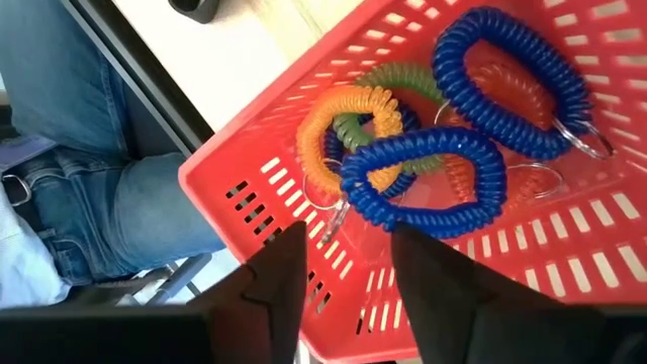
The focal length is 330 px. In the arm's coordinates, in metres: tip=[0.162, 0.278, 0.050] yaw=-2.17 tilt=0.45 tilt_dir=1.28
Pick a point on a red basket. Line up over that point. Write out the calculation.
Red basket: pixel (252, 192)
Where the gripper would land: (369, 212)
Gap right in the picture ~ -0.060 m
Gap up in the picture ~ -0.011 m, ignoring height (the point only appears above the landing spot because of the viewpoint)
Picture right, in the arm's axes = (cos(yaw), sin(yaw)) = (cos(-2.17), sin(-2.17)) = (-0.564, -0.826)
Picture up, in the arm's axes = (-sin(yaw), cos(yaw)) = (0.826, -0.564)
Move = gap right * picture right + gap up * picture up = -0.060 * (-0.564, -0.826) + (-0.011) * (0.826, -0.564) = (0.025, 0.056) m
Target = tip + move = (0.162, 0.278) + (0.025, 0.056) = (0.187, 0.334) m
Length of the move = sqrt(0.025**2 + 0.056**2) = 0.061 m
Lined up before the move (within 0.02 m)? 0.061 >= 0.02, so no
